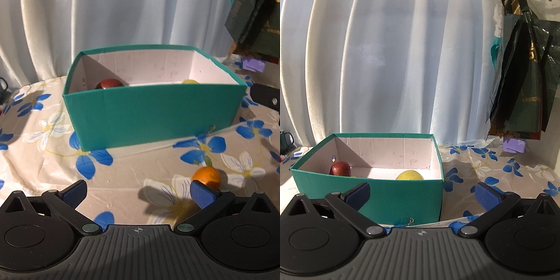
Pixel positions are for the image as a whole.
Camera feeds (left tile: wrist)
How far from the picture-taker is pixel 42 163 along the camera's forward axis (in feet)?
0.77

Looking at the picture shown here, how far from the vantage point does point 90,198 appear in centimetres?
20.1

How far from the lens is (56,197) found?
83 mm

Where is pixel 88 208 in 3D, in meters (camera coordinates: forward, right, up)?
(0.191, -0.068, -0.090)

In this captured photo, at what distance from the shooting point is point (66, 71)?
45.8 cm

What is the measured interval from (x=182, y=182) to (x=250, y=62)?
0.49 metres

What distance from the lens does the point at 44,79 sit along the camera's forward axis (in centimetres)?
44.4

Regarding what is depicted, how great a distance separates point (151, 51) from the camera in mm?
345

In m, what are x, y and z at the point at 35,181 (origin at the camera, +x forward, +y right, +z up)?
(0.211, -0.164, -0.066)

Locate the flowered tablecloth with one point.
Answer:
(29, 155)

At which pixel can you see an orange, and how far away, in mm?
(207, 176), 185 mm

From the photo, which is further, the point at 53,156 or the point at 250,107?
the point at 250,107

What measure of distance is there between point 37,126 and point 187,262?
1.163 feet

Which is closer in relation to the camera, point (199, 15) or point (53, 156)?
point (53, 156)

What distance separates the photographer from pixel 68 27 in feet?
1.14

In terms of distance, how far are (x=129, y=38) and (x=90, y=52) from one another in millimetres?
209

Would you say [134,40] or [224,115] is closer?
[224,115]

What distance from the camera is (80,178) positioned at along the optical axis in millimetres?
220

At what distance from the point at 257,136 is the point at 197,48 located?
0.25 metres
